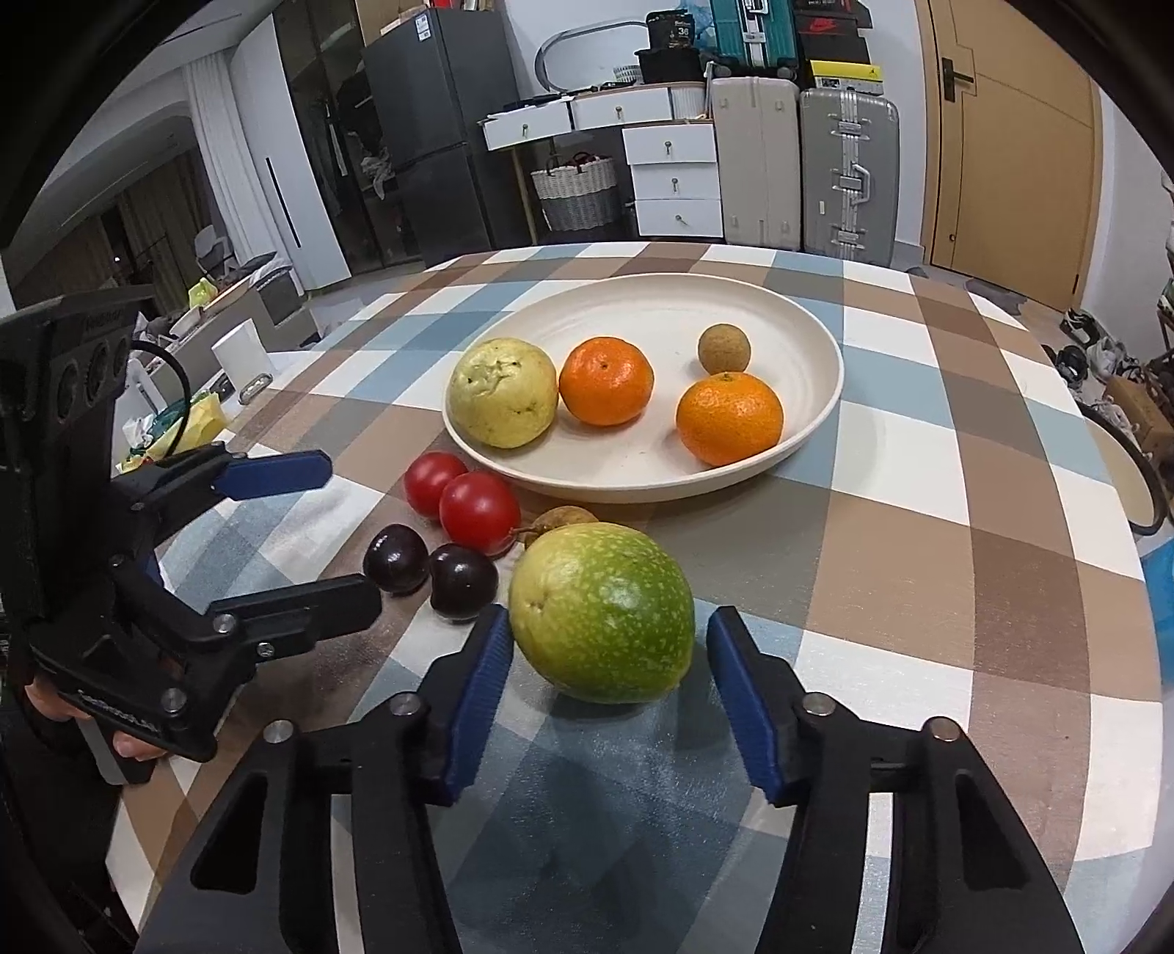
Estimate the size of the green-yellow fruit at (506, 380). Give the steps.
Physical span ≈ 4.6 cm
Edges: (490, 446), (517, 339)
Span in the image = √((517 − 490)² + (446 − 339)²) = 110 px
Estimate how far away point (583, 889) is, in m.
0.090
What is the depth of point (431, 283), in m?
0.449
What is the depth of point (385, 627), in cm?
15.7
